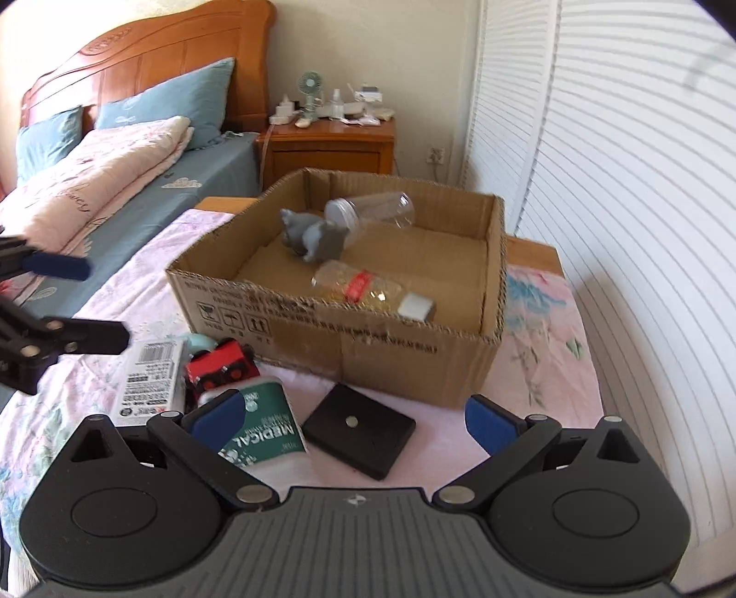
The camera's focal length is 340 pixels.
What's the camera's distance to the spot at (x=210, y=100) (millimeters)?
981 mm
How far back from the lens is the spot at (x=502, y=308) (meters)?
0.208 m
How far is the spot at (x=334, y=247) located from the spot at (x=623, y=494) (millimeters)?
302 mm
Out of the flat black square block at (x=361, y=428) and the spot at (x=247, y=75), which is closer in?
The flat black square block at (x=361, y=428)
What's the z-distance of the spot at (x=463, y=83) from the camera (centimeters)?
114.6 cm
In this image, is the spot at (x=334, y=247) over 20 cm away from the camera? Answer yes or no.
Yes
